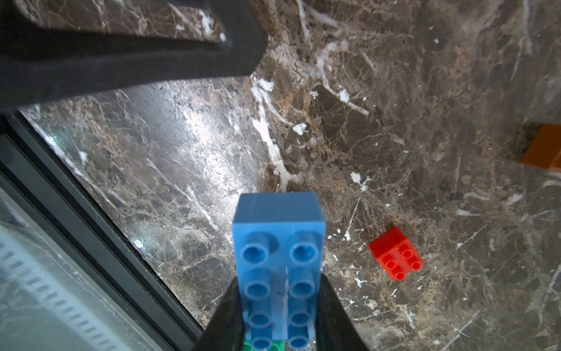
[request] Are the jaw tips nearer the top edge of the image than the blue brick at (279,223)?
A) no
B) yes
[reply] A)
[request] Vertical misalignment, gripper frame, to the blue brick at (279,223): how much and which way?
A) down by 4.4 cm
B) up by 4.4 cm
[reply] B)
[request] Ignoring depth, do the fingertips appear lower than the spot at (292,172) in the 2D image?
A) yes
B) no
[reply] A)
